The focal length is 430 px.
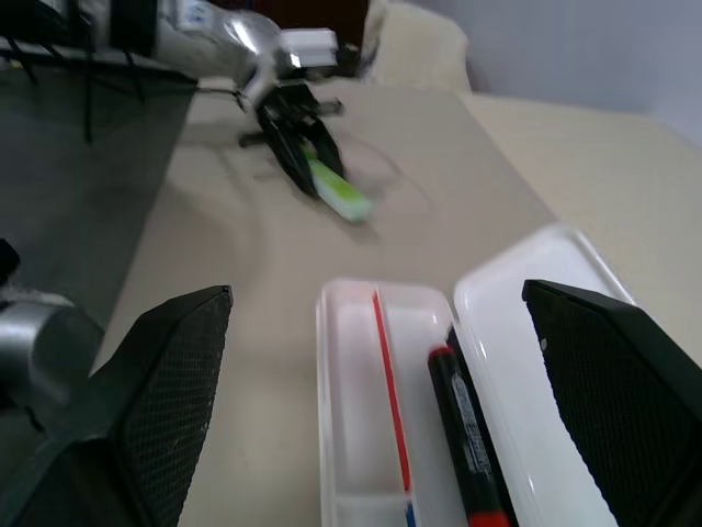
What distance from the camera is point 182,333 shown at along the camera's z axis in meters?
0.073

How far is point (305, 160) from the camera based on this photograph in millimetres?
369

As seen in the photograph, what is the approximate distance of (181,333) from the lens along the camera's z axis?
72 mm

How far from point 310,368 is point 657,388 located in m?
0.206

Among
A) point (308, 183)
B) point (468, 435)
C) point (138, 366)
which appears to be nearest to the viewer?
point (138, 366)

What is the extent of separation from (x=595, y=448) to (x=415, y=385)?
184 millimetres

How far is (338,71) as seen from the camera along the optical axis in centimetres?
33.5

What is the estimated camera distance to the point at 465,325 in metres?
0.269

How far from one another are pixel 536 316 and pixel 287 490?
155mm

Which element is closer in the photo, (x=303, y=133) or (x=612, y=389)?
(x=612, y=389)

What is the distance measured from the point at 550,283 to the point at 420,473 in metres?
0.157

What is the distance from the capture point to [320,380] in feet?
0.804

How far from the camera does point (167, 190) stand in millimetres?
357

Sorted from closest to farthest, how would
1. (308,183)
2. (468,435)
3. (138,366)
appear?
(138,366) < (468,435) < (308,183)

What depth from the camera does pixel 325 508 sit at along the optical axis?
0.196 m

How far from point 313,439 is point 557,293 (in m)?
0.167

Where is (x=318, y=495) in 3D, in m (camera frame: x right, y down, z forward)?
(-0.012, 0.108, 0.200)

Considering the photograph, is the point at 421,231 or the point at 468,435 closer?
the point at 468,435

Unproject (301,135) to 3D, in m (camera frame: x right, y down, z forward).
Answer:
(-0.039, -0.114, 0.387)

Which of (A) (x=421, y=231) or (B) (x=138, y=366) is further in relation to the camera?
(A) (x=421, y=231)

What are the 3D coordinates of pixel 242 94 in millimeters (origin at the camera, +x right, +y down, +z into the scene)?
(-88, -147, 376)

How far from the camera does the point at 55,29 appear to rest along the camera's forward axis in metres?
0.305
